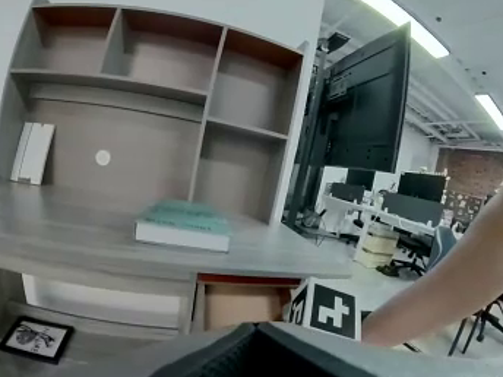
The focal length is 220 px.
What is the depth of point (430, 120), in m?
3.52
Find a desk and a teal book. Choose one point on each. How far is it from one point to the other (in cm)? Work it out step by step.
Desk: at (44, 228), depth ≈ 29.6 cm
Teal book: at (184, 228), depth ≈ 37.1 cm
Gap across the image ≈ 23.8 cm
Depth gap = 37.1 − 29.6 = 7.5 cm
Distance = √(gap across the image² + depth gap²) = √(23.8² + 7.5²) = 25.0 cm
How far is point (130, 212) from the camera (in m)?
0.51
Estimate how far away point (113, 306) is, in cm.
64.0
